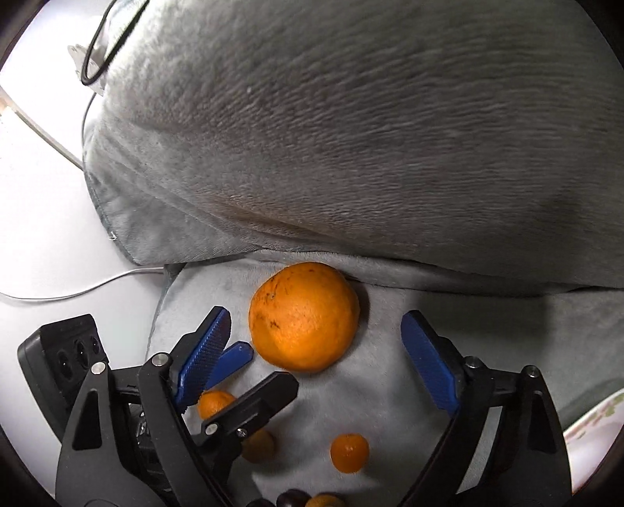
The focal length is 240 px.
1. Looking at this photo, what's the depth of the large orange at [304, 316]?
12 cm.
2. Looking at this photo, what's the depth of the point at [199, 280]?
26 cm.
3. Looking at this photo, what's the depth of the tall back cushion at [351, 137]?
5 cm.
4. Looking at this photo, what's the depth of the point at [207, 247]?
23 cm.
